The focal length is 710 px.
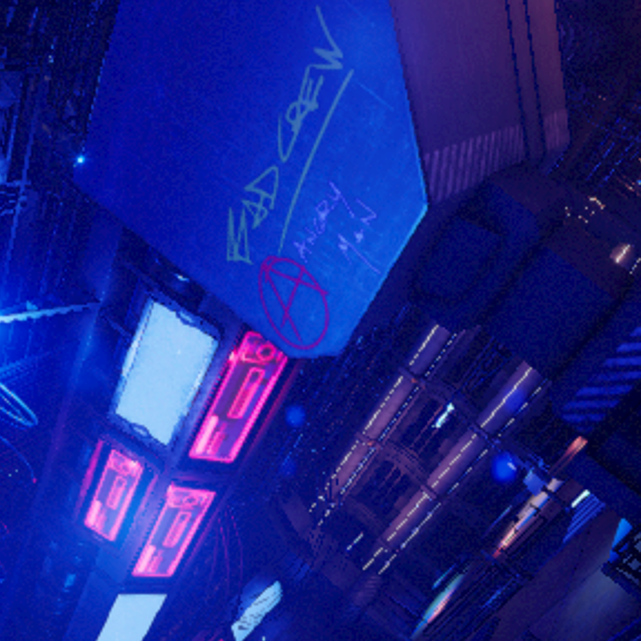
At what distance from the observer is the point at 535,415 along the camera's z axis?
33.8m

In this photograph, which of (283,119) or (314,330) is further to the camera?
(314,330)

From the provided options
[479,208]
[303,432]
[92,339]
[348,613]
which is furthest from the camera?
[348,613]

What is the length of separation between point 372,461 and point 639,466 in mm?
27267

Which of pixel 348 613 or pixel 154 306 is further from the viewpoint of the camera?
pixel 348 613

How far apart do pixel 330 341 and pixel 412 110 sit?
4032mm

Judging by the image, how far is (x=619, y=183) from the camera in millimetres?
44610

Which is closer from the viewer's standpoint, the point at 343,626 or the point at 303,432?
the point at 303,432

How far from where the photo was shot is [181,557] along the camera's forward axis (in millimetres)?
18768

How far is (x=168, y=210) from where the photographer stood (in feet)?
45.0

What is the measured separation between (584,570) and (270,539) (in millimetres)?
24442

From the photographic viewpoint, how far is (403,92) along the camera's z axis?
10.8 meters

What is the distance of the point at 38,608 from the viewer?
21.7 m

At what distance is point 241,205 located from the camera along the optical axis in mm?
12859

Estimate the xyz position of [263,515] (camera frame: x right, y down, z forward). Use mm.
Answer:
(-3070, 10931, 38761)

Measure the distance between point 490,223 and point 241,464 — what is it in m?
7.81

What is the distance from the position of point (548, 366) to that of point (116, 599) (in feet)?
44.4

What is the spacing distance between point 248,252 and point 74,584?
1313cm

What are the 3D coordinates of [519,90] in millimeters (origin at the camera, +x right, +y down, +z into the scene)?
(4241, -4689, 15570)

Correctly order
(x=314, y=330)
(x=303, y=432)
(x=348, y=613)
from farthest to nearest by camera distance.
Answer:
(x=348, y=613), (x=303, y=432), (x=314, y=330)

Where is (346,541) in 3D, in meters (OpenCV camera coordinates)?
(1.65, 13.83, 42.63)

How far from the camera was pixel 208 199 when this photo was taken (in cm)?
1317

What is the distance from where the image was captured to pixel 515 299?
14.1 meters
